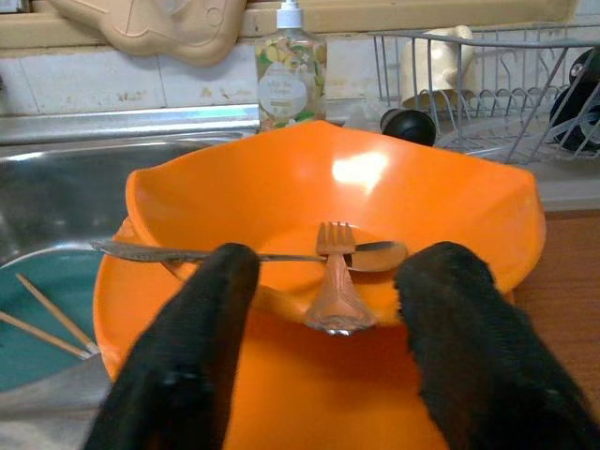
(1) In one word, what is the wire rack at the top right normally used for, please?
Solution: Drying
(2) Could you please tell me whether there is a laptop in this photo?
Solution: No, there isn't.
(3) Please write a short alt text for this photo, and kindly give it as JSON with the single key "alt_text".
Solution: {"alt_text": "Bright orange dishes with cutlery beside a metal kitchen sink, with two dark gripper fingers in the foreground."}
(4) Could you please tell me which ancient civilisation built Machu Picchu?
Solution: Machu Picchu was built by the Inca civilisation in the 15th century.
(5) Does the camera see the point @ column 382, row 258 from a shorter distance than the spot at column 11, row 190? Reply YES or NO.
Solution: YES
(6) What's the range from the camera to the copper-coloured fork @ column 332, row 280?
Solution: It's 172 mm away.
